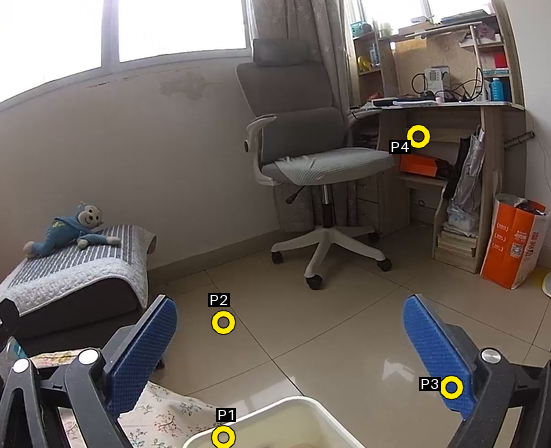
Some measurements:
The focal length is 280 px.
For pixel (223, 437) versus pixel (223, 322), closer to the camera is pixel (223, 437).
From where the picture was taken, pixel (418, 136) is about 52 inches away.
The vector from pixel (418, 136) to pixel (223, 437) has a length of 60 inches.
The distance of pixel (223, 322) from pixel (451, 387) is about 39 inches.
